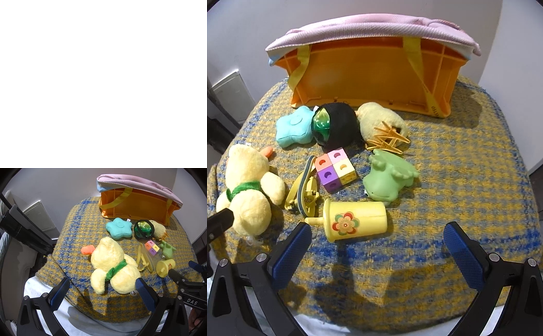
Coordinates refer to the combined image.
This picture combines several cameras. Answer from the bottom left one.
point 84,193 range from camera: 0.369 m
the yellow plush duck at 112,266 range from camera: 0.139 m
point 110,251 range from camera: 0.138 m
point 170,244 range from camera: 0.201 m
the yellow-blue woven cloth at 77,222 range from camera: 0.259 m
